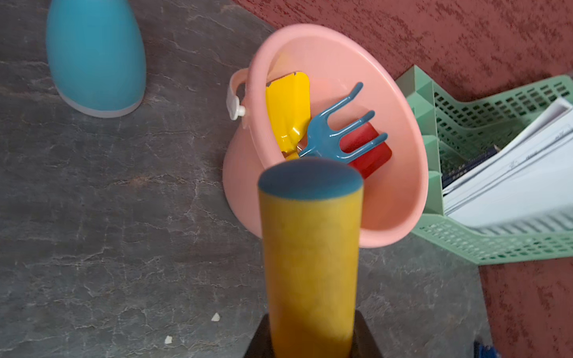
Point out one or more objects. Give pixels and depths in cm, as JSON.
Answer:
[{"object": "blue spray bottle", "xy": [95, 49], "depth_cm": 24.8}, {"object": "handle", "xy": [310, 267], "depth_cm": 5.6}]

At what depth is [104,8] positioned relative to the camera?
22.8cm

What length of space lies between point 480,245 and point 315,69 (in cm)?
48.3

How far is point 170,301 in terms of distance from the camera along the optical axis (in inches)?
11.67

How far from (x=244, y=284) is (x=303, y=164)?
0.306m

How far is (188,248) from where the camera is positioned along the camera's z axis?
0.321 metres

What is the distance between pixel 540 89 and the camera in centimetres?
53.2

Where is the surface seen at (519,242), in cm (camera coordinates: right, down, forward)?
(43.9, 11.2, 46.3)

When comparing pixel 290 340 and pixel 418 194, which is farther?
pixel 418 194

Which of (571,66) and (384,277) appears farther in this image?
(571,66)

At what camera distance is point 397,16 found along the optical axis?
1.587ft

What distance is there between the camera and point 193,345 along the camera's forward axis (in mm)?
293

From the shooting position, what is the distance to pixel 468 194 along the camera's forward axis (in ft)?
1.483

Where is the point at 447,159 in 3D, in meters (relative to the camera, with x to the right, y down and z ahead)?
(0.356, -0.040, 0.557)

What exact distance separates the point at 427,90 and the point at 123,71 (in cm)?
58.0

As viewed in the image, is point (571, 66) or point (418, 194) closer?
point (418, 194)

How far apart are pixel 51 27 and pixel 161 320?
0.880 feet

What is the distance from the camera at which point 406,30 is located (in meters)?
0.505
